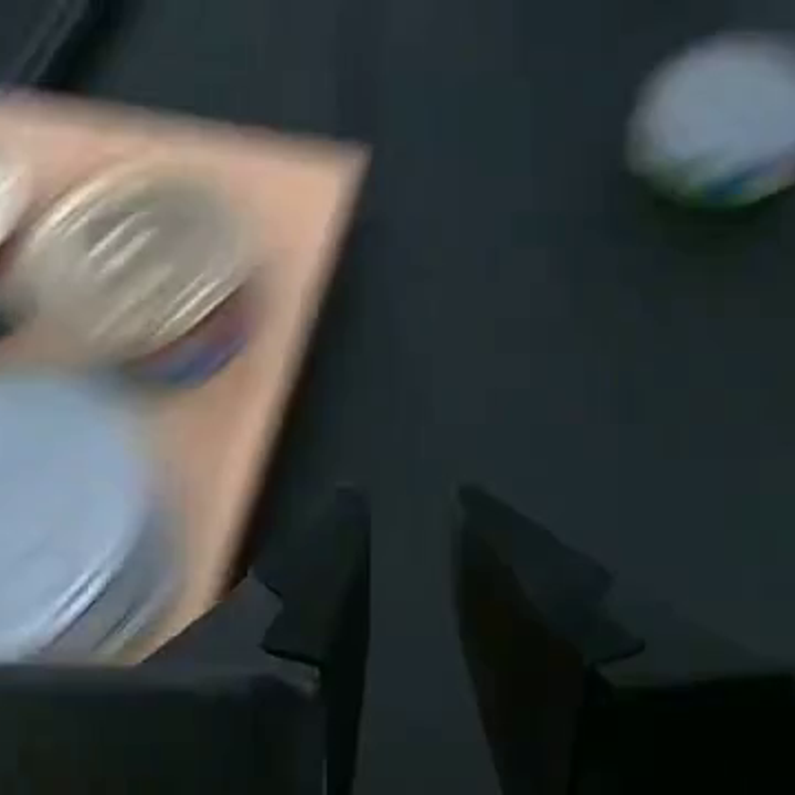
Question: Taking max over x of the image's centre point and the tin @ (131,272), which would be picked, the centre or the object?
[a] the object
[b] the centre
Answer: [b] the centre

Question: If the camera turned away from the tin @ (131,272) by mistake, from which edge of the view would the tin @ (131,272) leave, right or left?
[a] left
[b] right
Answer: [a] left

